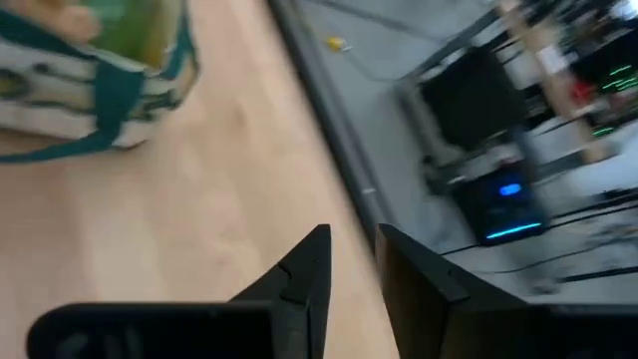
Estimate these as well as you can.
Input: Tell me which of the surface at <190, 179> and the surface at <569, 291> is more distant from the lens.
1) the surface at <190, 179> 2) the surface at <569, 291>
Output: 2
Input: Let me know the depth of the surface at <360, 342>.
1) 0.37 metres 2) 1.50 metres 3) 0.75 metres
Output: 1
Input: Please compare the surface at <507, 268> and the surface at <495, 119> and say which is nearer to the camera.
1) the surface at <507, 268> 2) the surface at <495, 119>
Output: 2
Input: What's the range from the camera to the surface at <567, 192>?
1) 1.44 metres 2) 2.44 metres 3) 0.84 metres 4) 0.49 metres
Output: 2
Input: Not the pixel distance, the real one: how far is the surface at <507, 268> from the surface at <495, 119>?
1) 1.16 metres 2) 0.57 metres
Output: 1
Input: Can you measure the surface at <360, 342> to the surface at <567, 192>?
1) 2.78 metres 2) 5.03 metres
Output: 1
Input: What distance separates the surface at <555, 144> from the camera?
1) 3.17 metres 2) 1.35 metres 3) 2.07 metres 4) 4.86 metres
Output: 3
